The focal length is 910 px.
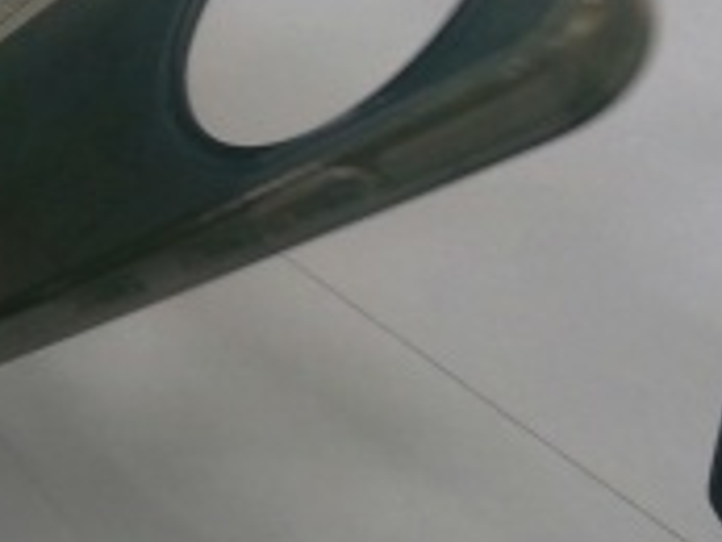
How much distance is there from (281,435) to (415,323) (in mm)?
45

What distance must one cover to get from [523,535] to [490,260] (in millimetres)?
72

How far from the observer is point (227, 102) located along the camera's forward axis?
11.58 inches

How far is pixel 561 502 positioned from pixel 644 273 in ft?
0.204

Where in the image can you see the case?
(131,173)

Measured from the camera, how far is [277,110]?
288 mm

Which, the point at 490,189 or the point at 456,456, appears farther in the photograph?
the point at 490,189

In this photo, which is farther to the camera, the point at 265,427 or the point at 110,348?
the point at 110,348

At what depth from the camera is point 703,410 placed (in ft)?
0.706

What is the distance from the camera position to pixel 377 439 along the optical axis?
0.223m

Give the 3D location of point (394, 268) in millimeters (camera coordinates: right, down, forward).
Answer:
(8, 0, 248)

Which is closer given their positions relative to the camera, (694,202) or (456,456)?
(456,456)

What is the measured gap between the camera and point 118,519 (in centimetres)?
22.2

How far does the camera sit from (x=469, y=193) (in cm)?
25.8

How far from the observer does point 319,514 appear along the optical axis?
0.214 m

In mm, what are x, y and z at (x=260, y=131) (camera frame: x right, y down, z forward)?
(-32, -44, 284)

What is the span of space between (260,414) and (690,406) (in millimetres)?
98

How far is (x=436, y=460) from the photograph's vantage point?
0.714 feet
